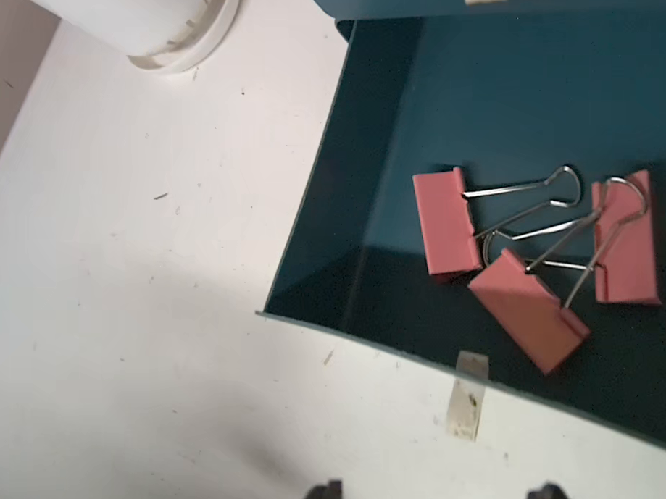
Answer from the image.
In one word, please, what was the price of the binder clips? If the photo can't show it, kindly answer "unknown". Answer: Unknown
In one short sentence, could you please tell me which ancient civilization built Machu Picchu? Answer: Machu Picchu was built by the Inca civilization.
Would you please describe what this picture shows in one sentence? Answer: Three pink binder clips with silver wire handles lie in a dark teal drawer or tray above a white surface, with part of a white object at the top left.
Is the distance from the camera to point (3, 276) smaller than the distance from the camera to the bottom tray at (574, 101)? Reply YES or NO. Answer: NO
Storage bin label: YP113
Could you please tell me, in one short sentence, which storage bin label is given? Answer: The storage bin label is YP113.
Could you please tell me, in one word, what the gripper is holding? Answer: Nothing
